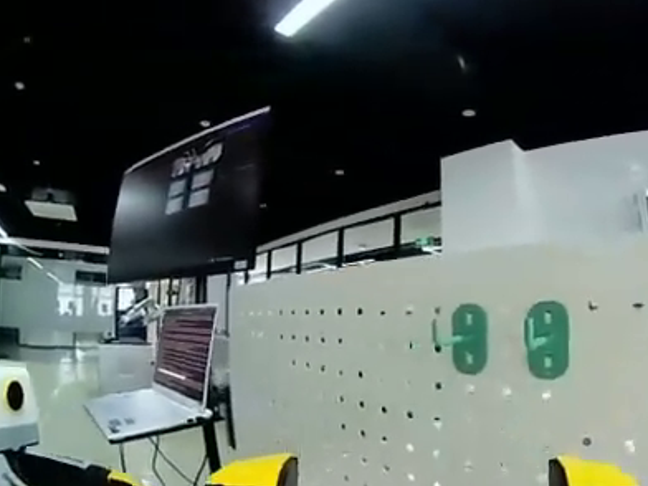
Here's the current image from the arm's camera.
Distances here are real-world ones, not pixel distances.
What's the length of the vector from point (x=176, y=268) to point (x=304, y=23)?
Estimated: 5.0 feet.
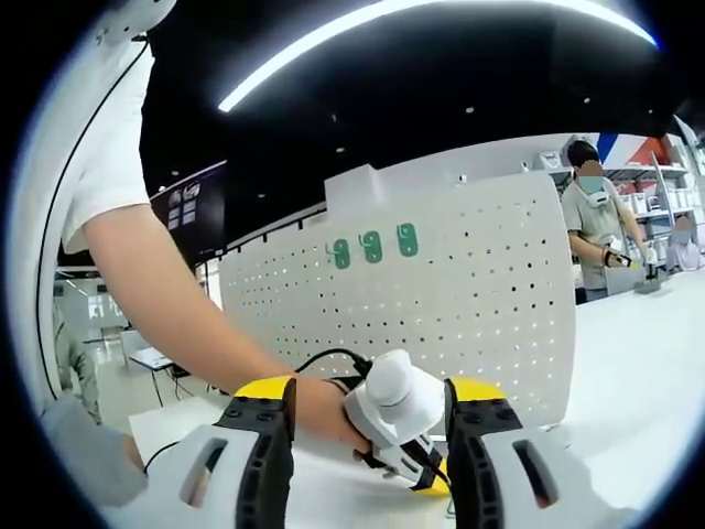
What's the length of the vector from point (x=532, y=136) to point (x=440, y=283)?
Estimated: 10.4 feet.
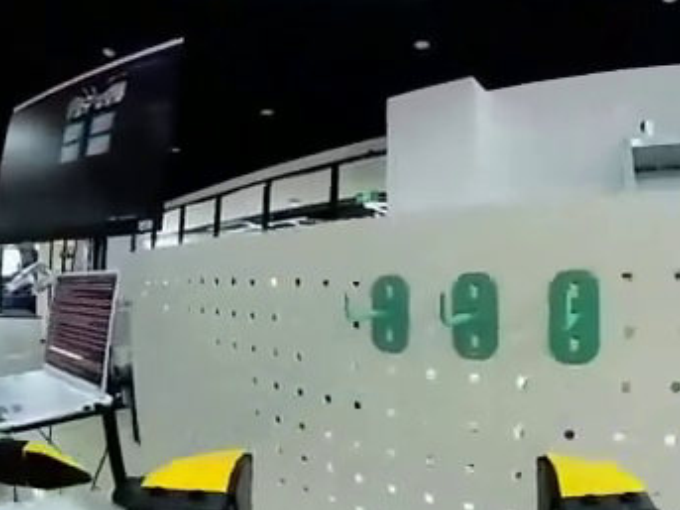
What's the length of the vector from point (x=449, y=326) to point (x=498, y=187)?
Estimated: 8.7 feet.
